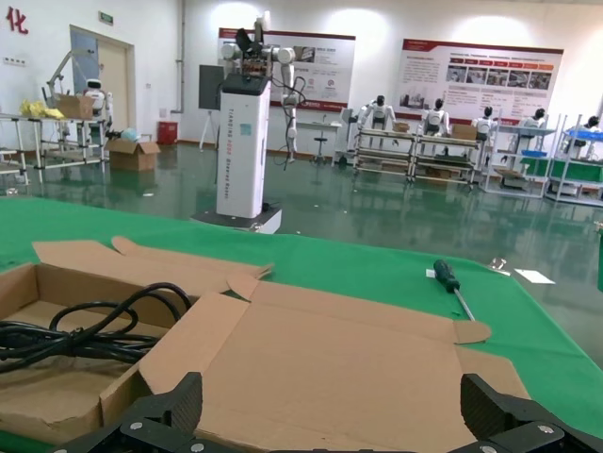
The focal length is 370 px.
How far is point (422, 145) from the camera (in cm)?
611.7
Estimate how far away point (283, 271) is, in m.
0.651
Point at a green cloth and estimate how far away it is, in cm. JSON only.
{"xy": [558, 373], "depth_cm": 44.3}
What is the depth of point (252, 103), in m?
2.436
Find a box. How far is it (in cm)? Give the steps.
Location: (128, 155)
Edge pixels: (110, 153), (155, 157)
Apparent size = sqrt((155 - 110)^2 + (157 - 153)^2) = 45 px
Actual size ≈ 60.7 cm
Distance from the camera = focal length * actual size / apparent size = 370 * 60.7 / 45 = 499.1 cm
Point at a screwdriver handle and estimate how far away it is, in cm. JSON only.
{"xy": [445, 276], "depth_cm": 64.5}
